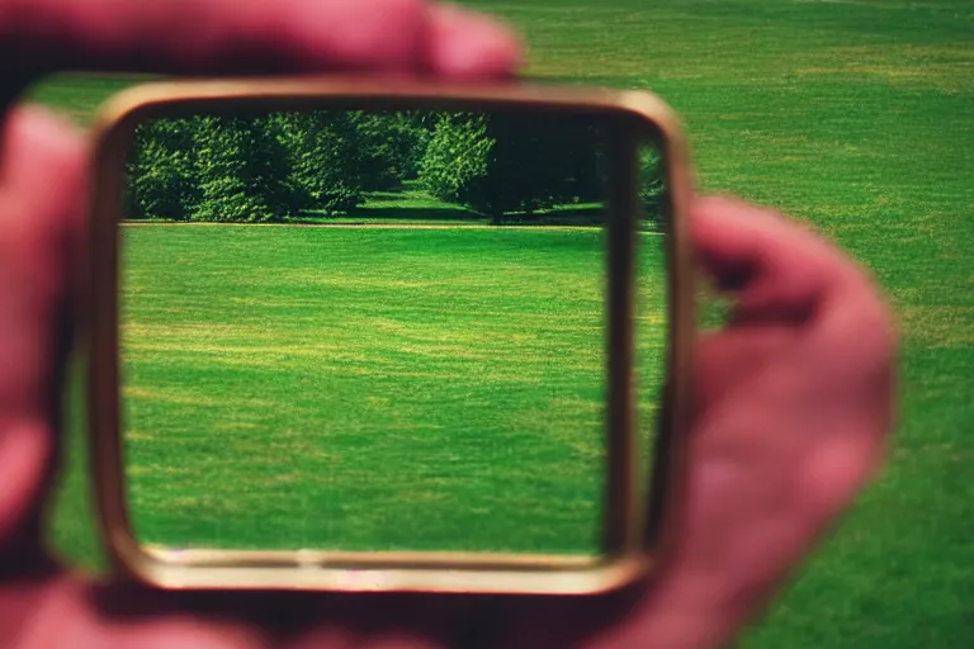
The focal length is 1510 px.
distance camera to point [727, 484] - 202 mm
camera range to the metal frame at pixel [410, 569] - 197 mm
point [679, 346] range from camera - 184 mm
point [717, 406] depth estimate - 202 mm
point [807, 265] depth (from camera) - 200 mm
